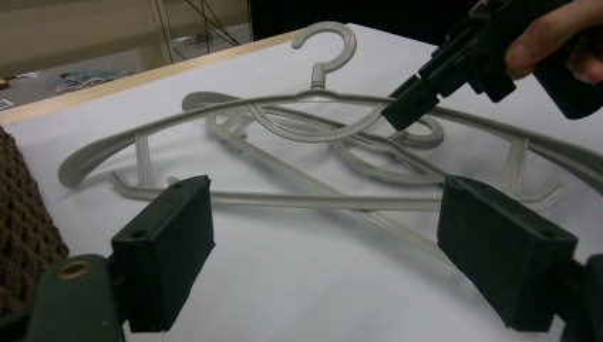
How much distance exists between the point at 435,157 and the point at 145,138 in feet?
0.908

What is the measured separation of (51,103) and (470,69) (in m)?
0.489

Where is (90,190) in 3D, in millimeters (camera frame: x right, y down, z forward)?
(-180, 16, 261)

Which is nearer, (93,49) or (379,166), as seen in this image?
(379,166)

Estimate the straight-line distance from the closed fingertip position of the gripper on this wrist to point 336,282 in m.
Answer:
0.107

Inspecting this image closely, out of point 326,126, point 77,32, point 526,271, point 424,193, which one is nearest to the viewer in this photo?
point 526,271

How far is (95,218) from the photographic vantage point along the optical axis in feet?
0.775

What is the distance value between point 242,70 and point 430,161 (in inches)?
11.80

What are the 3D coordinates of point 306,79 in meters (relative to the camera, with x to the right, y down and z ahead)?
(0.007, -0.130, 0.439)

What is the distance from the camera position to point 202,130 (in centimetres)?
33.4

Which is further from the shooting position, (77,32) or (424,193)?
(77,32)

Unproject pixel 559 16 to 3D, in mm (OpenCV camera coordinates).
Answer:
(153, -92, 182)

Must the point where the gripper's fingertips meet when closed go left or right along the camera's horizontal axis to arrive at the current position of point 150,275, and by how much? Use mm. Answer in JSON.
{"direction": "left", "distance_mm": 42}

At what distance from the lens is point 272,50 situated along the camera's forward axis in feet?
1.722

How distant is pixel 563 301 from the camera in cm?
6.4

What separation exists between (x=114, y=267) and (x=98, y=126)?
0.334m

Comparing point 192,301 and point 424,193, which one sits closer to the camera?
point 192,301

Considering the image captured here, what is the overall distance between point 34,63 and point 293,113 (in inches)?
52.26

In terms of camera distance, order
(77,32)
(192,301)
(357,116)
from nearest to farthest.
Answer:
(192,301) < (357,116) < (77,32)

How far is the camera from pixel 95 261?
63mm

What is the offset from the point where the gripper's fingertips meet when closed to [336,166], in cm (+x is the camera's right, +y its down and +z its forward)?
(2.3, -1.2, 17.7)

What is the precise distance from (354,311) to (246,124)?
22.9cm

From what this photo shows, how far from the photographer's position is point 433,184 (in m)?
0.267

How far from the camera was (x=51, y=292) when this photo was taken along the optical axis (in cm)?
5.5

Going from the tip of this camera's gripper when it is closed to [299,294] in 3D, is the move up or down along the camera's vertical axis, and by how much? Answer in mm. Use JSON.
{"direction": "down", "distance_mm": 69}

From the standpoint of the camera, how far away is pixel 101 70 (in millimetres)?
1749

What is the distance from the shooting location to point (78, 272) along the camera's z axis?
61 millimetres
